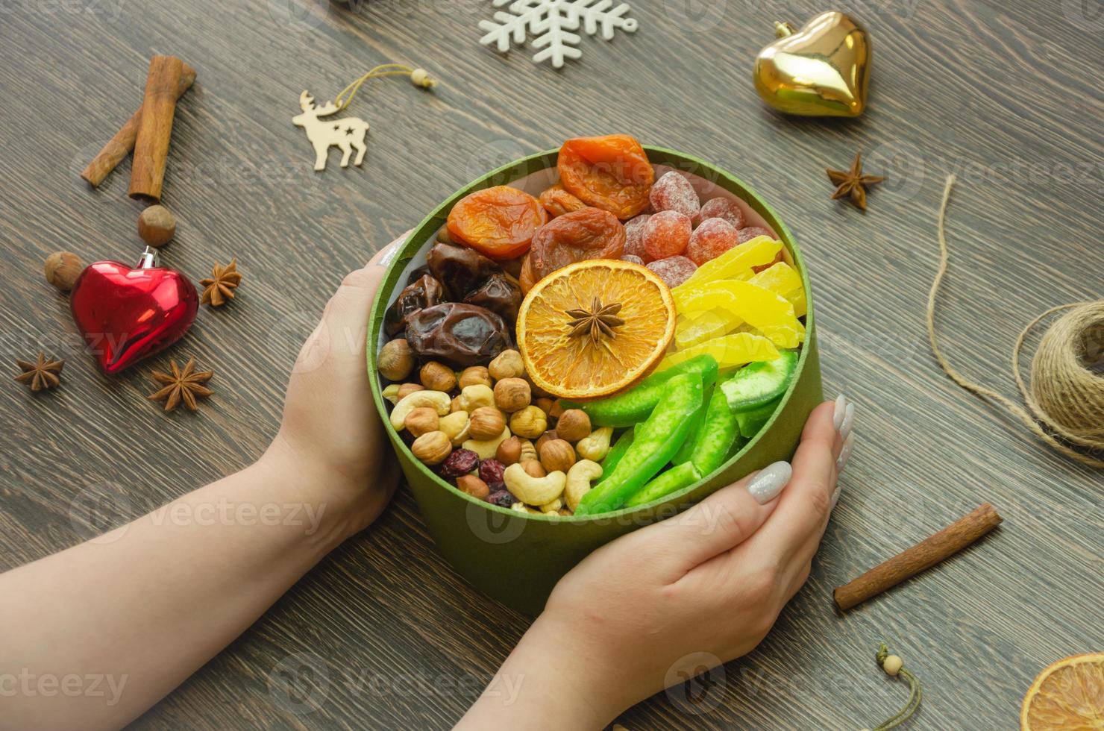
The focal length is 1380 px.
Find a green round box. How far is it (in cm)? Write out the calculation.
Location: (566, 540)
Edges: (447, 556), (785, 229)
Size in the image = √((785 − 447)² + (556 − 229)²) = 470 px
Physical size ≈ 19.3 cm
Distance from the camera = focal length × physical size / size in the image = 1380 × 19.3 / 470 = 56.7 cm
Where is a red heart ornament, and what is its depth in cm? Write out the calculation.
Location: (131, 310)
Edges: (73, 319), (198, 299)
Size in the image = √((198 − 73)² + (319 − 299)²) = 127 px
Physical size ≈ 6.3 cm
Distance from the camera = focal length × physical size / size in the image = 1380 × 6.3 / 127 = 68.5 cm
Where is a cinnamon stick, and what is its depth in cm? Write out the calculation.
Location: (919, 558)
Edges: (837, 604), (996, 514)
Size in the image = √((996 − 837)² + (604 − 514)²) = 183 px
Physical size ≈ 8.0 cm
Distance from the camera = focal length × physical size / size in the image = 1380 × 8.0 / 183 = 60.3 cm
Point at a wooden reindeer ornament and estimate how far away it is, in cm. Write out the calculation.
Location: (347, 125)
Edges: (310, 142), (423, 68)
Size in the image = √((423 − 310)² + (142 − 68)²) = 135 px
Physical size ≈ 7.4 cm
Distance from the camera = focal length × physical size / size in the image = 1380 × 7.4 / 135 = 75.6 cm
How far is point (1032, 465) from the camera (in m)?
0.634
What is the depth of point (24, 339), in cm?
70.6
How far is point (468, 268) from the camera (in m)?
0.600
